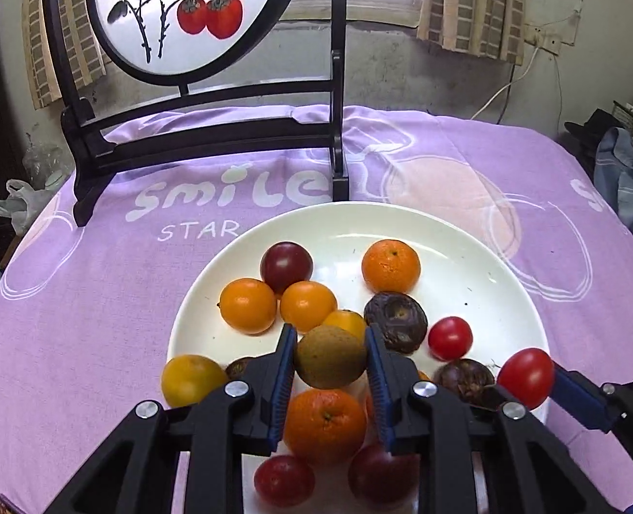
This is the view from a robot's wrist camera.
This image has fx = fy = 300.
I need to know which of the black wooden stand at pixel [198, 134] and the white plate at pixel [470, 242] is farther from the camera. the black wooden stand
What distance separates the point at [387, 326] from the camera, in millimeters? 183 millimeters
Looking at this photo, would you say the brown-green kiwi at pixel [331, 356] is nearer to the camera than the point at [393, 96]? yes
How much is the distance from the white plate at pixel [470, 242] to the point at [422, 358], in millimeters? 106 millimeters
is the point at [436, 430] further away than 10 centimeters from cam no
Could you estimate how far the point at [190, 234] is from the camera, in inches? 10.7 inches
